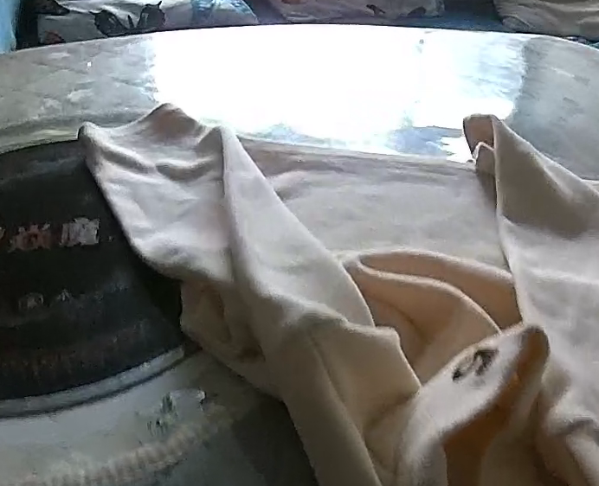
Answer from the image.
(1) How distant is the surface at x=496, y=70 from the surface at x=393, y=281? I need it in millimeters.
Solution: 381
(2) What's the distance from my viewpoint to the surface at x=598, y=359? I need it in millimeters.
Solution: 212
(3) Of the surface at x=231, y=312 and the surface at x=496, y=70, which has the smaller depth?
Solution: surface at x=231, y=312
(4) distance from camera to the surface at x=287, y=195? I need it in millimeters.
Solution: 324
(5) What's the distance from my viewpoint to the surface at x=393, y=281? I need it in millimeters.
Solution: 233
